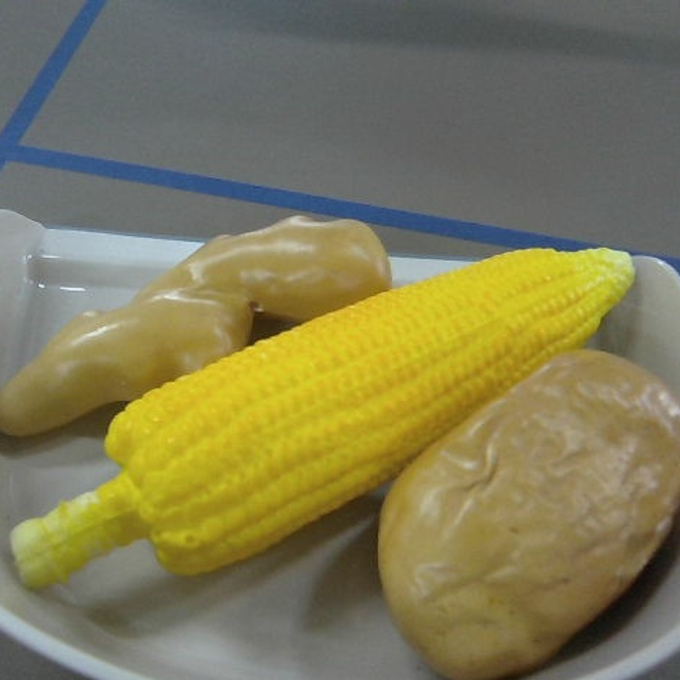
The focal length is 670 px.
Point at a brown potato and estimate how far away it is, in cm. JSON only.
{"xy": [527, 518], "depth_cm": 14.9}
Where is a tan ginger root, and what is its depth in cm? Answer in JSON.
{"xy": [301, 268], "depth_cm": 20.9}
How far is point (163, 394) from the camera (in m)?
0.173
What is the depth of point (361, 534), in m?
0.198
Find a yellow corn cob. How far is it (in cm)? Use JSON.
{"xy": [244, 450], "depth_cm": 16.2}
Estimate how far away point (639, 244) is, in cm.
26.7
